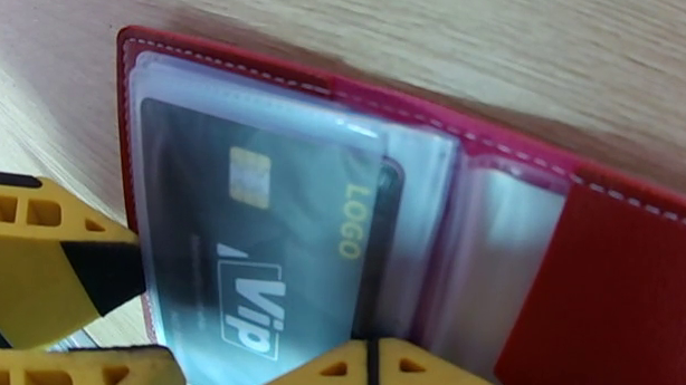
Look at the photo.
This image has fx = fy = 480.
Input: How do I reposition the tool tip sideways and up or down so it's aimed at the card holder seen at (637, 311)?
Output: 4.2 cm right / 2.8 cm up.
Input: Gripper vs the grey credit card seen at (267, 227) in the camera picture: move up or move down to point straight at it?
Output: Up.
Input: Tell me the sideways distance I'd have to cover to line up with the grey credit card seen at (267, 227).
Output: 2.2 cm left.
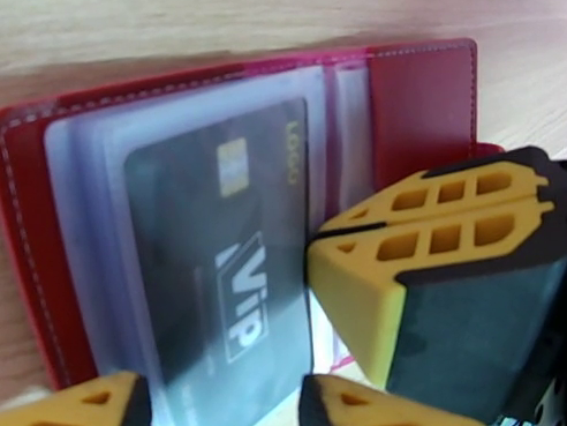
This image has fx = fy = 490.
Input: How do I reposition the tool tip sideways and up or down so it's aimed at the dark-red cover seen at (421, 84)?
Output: 6.3 cm right / 3.8 cm up.
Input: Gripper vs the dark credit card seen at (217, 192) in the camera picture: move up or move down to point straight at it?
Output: Up.
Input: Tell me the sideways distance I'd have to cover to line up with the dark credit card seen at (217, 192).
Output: 0.2 cm left.
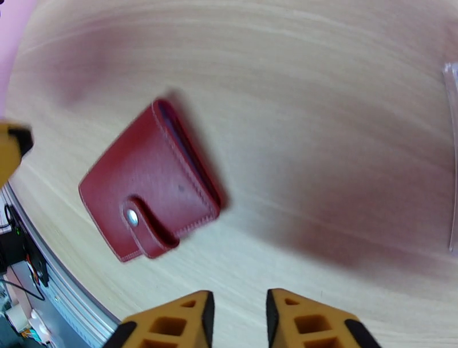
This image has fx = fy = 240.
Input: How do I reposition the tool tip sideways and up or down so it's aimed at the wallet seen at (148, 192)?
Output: 5.5 cm left / 1.7 cm up.
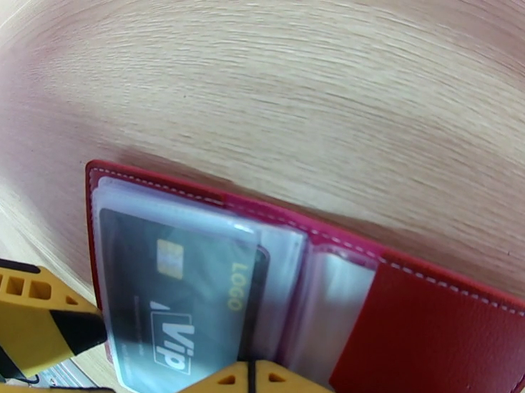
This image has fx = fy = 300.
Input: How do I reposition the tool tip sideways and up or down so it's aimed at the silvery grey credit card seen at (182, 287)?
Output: 2.3 cm left / 2.8 cm up.
